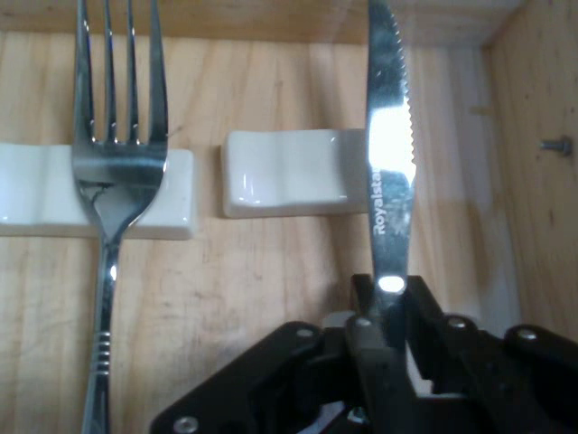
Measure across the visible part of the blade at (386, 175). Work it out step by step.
Real span ≈ 1.5 cm
Endpoints: (369, 176), (415, 174)
Span in the image = sqrt((415 - 369)^2 + (176 - 174)^2) = 46 px
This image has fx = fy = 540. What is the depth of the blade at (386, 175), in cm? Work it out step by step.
Depth = focal length * real span / span in the image = 540 * 1.5 / 46 = 17.6 cm
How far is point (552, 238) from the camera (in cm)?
21.4
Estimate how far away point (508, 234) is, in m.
0.236
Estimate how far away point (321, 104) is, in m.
0.243
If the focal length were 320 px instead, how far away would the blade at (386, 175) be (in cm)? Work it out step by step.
Depth = focal length * real span / span in the image = 320 * 1.5 / 46 = 10.4 cm
